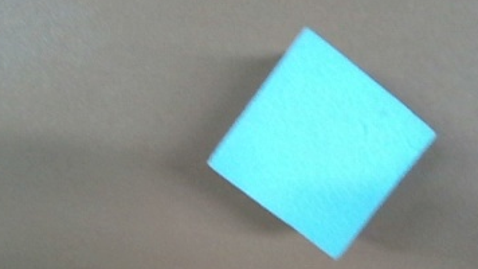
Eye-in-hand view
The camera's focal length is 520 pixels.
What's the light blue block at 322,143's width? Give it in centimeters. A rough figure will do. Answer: 6 centimeters
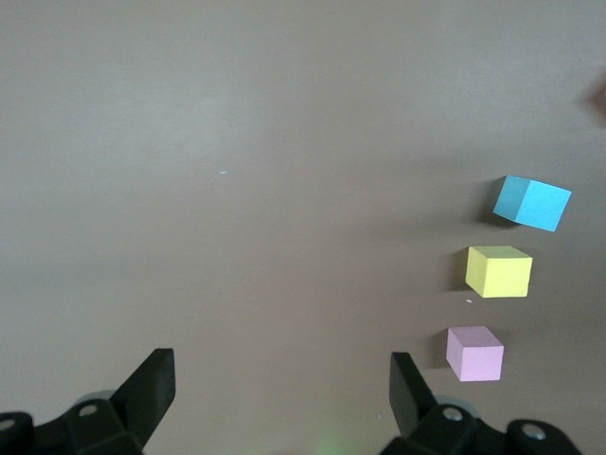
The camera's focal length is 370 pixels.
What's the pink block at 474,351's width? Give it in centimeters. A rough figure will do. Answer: 8 centimeters
